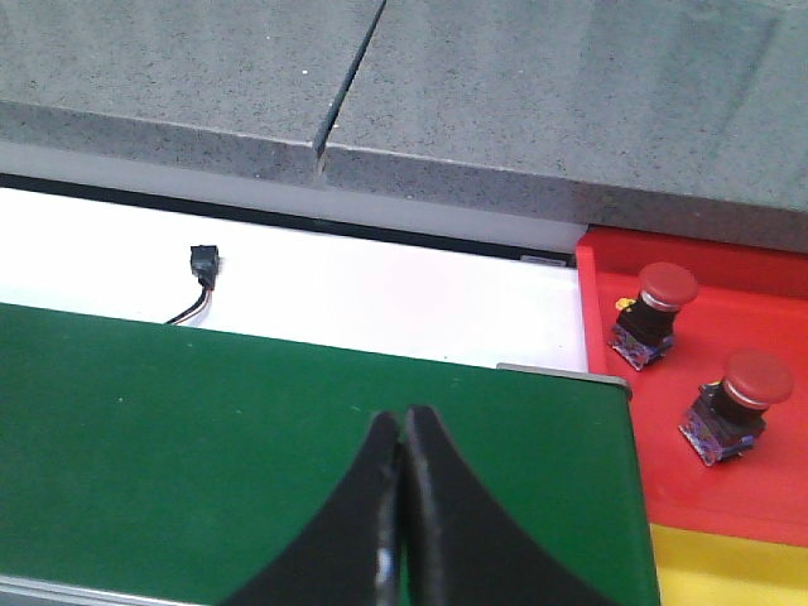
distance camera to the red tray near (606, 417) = 0.352 metres
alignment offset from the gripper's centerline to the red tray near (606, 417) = right by 0.112 metres, then down by 0.120 metres
